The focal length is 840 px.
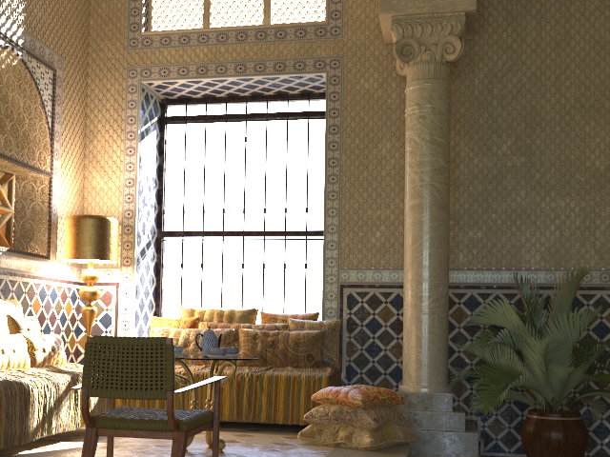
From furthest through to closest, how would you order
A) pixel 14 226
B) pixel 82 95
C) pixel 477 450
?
pixel 82 95 > pixel 14 226 > pixel 477 450

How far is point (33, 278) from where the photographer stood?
36.2ft

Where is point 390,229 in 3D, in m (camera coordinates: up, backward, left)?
(-0.03, -11.84, -1.18)

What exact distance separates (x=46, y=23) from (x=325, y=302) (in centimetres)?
542

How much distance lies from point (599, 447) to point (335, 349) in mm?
3626

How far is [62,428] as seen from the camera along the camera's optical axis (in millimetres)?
8851

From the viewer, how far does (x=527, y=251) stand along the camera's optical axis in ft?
37.7

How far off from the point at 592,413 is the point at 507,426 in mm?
1116

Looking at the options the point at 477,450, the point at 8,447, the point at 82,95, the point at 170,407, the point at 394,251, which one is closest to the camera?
the point at 170,407

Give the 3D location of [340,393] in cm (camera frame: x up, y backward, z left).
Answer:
(-185, -939, -40)

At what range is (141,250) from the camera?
41.5 feet

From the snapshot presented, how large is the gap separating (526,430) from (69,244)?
6.39m

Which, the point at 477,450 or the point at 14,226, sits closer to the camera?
the point at 477,450

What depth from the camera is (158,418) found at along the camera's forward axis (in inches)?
224

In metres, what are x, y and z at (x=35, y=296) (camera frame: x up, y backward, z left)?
(-0.91, -11.08, 3.60)

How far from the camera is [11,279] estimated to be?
10.5 meters

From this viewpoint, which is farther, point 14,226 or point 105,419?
point 14,226

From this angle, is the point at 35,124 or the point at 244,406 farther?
the point at 35,124

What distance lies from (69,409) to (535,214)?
21.6 feet

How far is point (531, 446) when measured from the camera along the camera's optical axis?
977cm

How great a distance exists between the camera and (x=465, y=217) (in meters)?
11.7

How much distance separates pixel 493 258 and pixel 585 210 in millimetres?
1341

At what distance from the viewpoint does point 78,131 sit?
12.5 m
